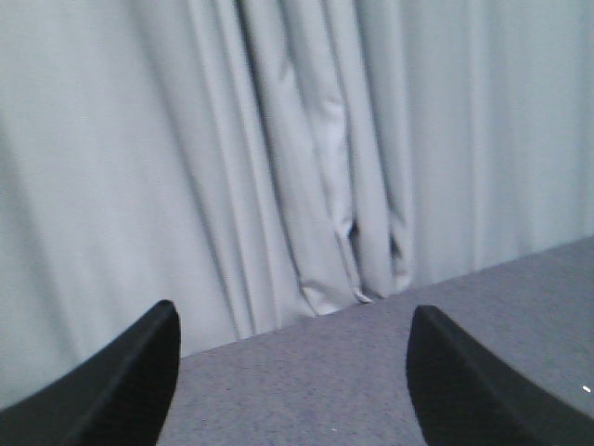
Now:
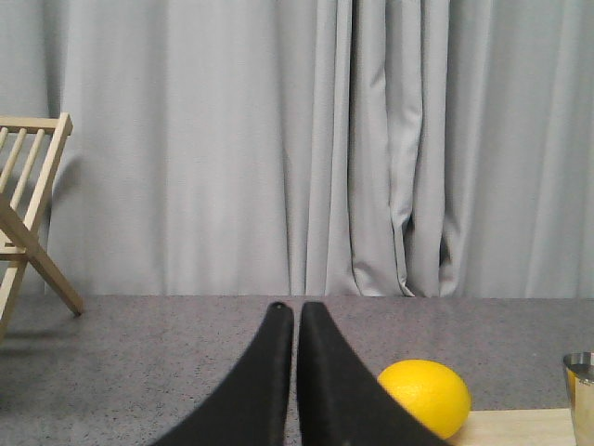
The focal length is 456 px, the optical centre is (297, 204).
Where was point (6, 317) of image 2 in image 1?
out of view
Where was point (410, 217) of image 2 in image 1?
[354, 222]
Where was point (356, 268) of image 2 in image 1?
[306, 288]
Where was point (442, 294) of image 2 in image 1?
[398, 290]
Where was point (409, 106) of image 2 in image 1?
[327, 96]
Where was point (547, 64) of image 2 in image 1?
[463, 21]
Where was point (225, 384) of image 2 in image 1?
on the gripper
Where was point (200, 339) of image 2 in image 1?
out of view
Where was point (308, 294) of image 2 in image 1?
[259, 332]
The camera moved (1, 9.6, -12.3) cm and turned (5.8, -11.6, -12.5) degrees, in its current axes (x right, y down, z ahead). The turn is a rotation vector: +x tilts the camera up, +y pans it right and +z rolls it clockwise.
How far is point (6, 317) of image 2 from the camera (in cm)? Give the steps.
Match in image 1: out of view, so can't triangulate
Depth ≈ 44.7 cm
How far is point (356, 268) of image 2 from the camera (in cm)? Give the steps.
Match in image 1: (306, 288)
Lens distortion: small
With the camera's turn undone = (306, 288) rotated by (-5.8, 11.6, 12.5) degrees = (376, 349)
Shift in y = 349 - 268 = 81 px
Pixels from centre = 349 - 204 = 145 px
Depth = (focal length · move down - pixels from centre · move ahead) / shift = (456 · 9.6 - 145 · (-12.3)) / 81 = (4377.6 - (-1783.5)) / 81 = 6161.1 / 81 = 76.1 cm
